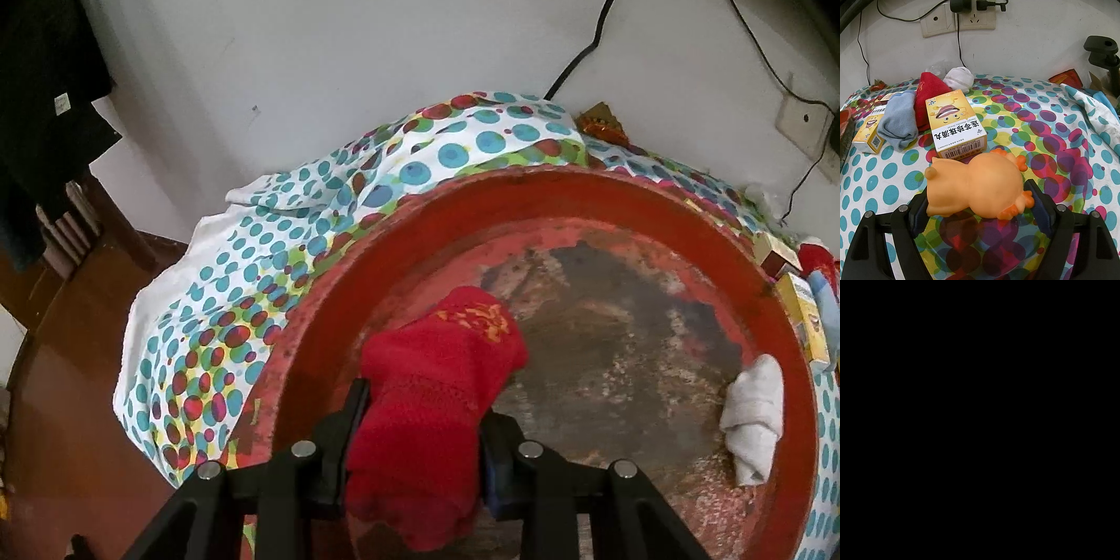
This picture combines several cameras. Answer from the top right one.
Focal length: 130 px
How far back from the lens is point (913, 219)? Give it in inches.
2.4
How far apart are point (993, 151) and point (933, 38) in real space, point to point? Give it in inches.
11.8
Measure how far point (965, 54) and the orange toy at (975, 185) are from each other. Give it in inches.
11.3
